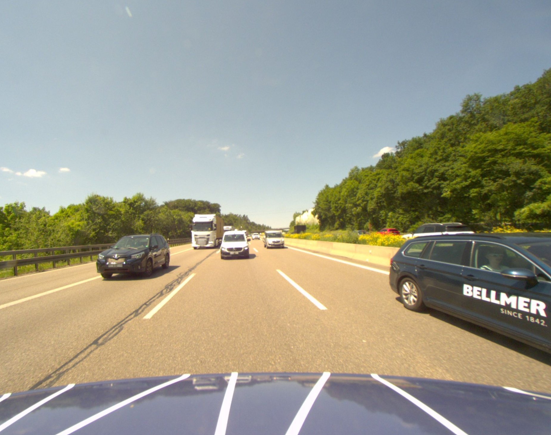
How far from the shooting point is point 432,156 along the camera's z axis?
142ft

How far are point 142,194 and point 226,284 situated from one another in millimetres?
51132

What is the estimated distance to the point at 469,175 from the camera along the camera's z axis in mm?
36589

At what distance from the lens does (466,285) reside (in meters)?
4.34

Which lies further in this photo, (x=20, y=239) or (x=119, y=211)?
(x=119, y=211)

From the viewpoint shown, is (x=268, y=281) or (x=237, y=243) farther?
(x=237, y=243)

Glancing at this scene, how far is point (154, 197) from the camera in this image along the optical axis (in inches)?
2132

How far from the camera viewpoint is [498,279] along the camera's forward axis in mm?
4164

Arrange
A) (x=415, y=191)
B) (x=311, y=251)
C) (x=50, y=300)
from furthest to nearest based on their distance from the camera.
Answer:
(x=415, y=191), (x=311, y=251), (x=50, y=300)

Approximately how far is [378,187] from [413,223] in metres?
10.7

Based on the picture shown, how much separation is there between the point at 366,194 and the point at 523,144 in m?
27.1

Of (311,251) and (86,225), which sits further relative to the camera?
(86,225)

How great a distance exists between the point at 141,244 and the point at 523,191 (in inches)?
1467

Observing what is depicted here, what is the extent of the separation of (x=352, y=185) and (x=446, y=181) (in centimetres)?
2963

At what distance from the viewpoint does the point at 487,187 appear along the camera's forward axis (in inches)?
1357

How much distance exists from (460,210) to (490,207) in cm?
279

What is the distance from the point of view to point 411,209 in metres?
48.3

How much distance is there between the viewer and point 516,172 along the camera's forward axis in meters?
32.0

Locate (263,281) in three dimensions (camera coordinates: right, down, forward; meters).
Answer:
(-0.50, 2.25, 9.35)

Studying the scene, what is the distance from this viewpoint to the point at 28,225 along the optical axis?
25.0m

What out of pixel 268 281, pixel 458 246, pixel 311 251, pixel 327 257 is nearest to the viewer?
pixel 458 246

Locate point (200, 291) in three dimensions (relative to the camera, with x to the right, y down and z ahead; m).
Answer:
(-2.25, 2.20, 7.65)

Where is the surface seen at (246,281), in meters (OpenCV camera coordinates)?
(-1.07, 2.27, 9.38)
